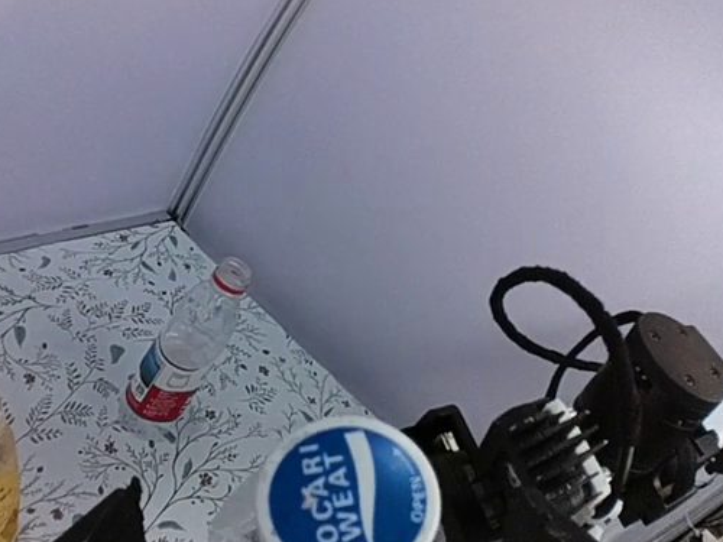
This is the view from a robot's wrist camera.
The depth at pixel column 346, row 337 is seven hundred ninety-three millimetres.
The range from the camera to pixel column 272, row 106 is seven hundred sixty-two millimetres.
For pixel column 2, row 18 versus pixel column 314, row 155, closer to the camera is pixel column 2, row 18.
The distance between the lens and pixel column 363, row 0 is six hundred sixty-eight millimetres.
